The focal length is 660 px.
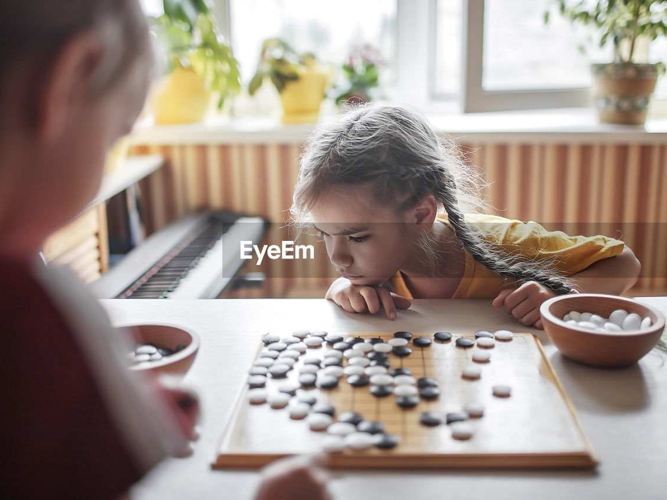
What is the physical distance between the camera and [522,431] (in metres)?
0.66

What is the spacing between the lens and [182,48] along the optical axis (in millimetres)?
2398

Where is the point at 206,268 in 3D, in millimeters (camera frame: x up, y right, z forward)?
(-54, -366, 1919)

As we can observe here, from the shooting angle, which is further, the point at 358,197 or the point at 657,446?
the point at 358,197

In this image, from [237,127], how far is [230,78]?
0.58ft

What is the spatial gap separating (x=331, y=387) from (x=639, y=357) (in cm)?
38

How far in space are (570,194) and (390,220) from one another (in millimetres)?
1390

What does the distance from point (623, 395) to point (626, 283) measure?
531 millimetres

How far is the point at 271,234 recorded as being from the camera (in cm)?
256

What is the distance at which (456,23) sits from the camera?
260 centimetres

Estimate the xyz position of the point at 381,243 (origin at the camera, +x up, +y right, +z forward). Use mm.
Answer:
(12, 85, 1188)

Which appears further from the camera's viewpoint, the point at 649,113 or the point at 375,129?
the point at 649,113

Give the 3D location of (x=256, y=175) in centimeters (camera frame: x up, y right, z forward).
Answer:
(28, -29, 251)

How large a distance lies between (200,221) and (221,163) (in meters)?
0.26

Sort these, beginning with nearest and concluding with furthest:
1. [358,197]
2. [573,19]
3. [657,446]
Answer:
[657,446], [358,197], [573,19]

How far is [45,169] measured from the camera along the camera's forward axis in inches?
17.7

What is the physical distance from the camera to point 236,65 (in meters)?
2.42

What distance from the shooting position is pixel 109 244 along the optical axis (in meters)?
2.37

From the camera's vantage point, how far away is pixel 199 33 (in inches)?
96.4

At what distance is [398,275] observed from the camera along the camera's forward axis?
4.57ft

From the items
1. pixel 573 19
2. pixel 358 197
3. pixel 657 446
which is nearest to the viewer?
pixel 657 446

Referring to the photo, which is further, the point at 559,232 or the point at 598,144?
the point at 598,144
